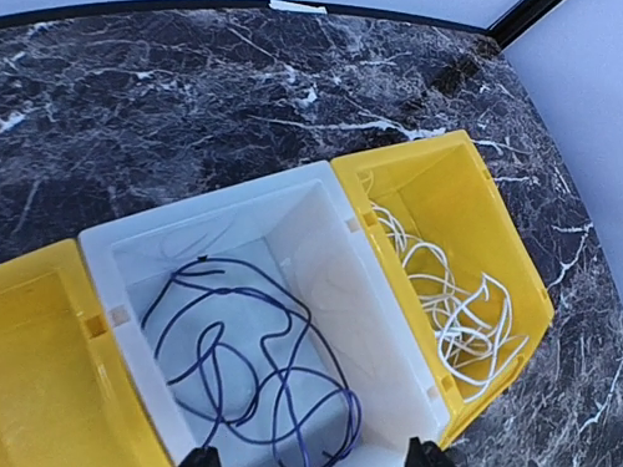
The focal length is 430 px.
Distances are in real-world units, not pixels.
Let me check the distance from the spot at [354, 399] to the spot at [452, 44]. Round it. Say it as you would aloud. Forty-three centimetres
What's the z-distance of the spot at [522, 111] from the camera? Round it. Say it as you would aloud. Forty-nine centimetres
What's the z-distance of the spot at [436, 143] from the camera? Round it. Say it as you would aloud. Twenty-five centimetres
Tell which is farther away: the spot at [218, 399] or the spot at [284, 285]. The spot at [284, 285]
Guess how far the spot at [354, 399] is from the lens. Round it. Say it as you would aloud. Twenty-three centimetres
